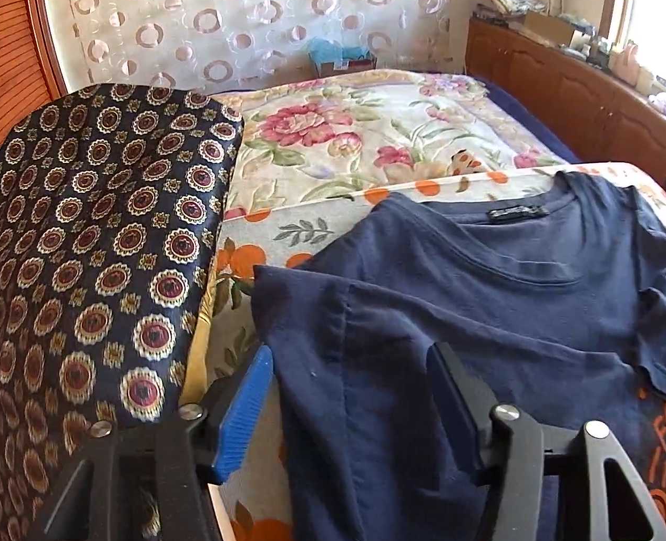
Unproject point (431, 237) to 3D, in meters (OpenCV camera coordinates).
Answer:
(0.061, -0.021, 0.196)

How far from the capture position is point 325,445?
0.12 meters

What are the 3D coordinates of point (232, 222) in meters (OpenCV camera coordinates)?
(-0.073, -0.034, 0.225)

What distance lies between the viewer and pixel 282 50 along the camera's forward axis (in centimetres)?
150.2

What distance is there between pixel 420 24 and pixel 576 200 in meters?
1.91

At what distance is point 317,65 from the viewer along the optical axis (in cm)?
150.7

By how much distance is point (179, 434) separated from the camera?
6.6 centimetres

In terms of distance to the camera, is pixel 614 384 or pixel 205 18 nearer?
pixel 614 384

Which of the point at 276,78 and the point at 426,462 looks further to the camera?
the point at 276,78

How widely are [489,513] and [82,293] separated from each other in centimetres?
13.7

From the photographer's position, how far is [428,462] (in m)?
0.12

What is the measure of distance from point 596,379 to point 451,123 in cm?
88.4

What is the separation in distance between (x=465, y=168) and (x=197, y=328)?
700mm

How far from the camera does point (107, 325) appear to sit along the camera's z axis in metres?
0.09

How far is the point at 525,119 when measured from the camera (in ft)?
3.05

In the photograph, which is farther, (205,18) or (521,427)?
(205,18)

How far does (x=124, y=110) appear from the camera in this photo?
13.9 centimetres
